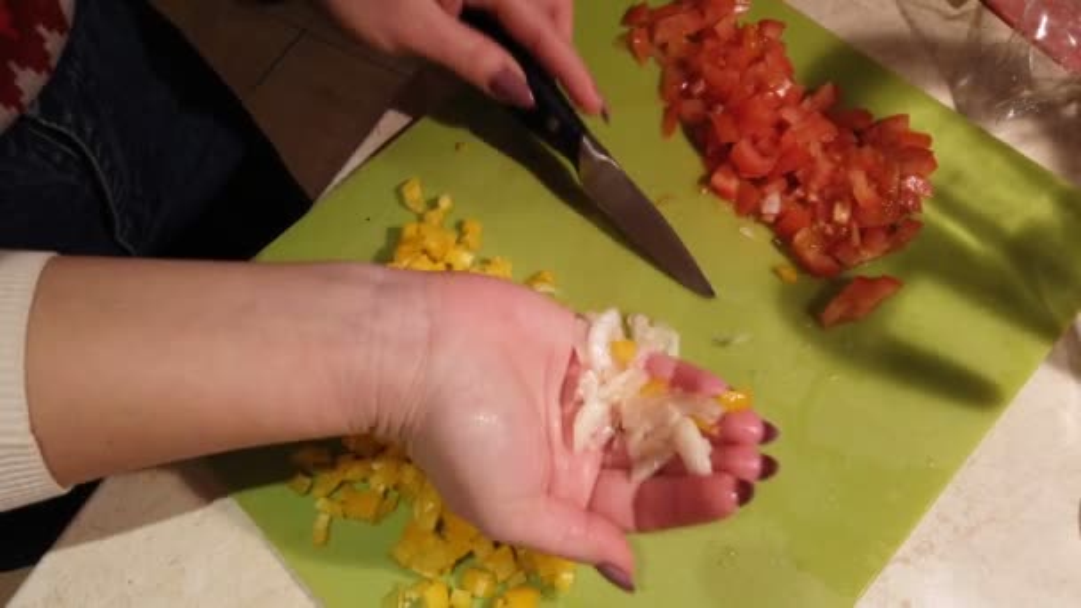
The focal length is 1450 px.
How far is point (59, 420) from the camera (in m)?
0.483
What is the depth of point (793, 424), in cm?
58.6
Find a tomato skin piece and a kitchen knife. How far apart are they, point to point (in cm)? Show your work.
Tomato skin piece: at (857, 299), depth ~ 59.4 cm
Kitchen knife: at (594, 166), depth ~ 60.0 cm
Difference in the image plane ~ 12.1 cm
Depth difference = 60.0 - 59.4 = 0.6 cm
Total distance = sqrt(difference in the image plane**2 + depth difference**2) = sqrt(12.1**2 + 0.6**2) = 12.1 cm
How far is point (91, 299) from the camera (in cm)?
49.0
